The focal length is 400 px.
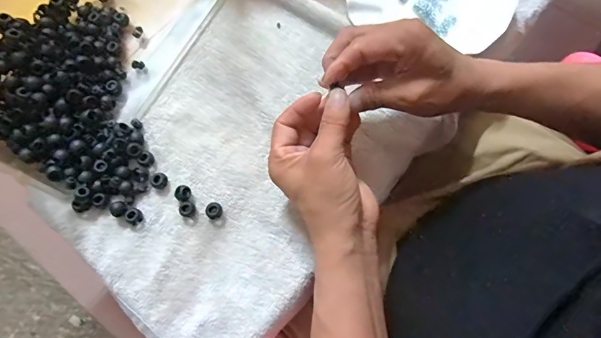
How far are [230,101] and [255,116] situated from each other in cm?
3.2

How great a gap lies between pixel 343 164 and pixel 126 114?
0.244 meters

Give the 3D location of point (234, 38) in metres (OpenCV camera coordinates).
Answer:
(-0.073, -0.145, 0.447)

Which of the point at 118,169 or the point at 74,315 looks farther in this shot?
the point at 74,315

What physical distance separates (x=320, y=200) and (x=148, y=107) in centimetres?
22.5

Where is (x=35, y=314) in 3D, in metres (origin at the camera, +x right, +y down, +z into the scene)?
(-0.554, 0.304, 0.838)

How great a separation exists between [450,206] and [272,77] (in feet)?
0.760

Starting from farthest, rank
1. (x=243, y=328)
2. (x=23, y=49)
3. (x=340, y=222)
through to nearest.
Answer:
(x=23, y=49), (x=243, y=328), (x=340, y=222)

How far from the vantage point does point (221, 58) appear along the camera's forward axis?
1.439ft

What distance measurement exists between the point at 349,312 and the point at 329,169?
10.8cm

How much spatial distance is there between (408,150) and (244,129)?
167 mm

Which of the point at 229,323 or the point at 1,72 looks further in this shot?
the point at 1,72

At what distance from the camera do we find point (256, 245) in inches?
14.80

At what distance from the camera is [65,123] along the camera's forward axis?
0.386 m

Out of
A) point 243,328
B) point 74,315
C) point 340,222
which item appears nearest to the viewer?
point 340,222

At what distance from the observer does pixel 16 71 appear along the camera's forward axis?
1.309 ft

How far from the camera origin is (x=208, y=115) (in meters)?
0.419

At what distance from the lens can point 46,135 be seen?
14.99 inches

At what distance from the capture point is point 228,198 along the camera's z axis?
389mm

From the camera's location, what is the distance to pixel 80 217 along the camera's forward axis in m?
0.382

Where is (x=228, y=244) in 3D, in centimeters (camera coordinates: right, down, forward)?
(-6.8, 7.1, 37.8)

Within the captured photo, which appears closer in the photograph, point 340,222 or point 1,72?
point 340,222

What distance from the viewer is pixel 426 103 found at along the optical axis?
32.6 cm
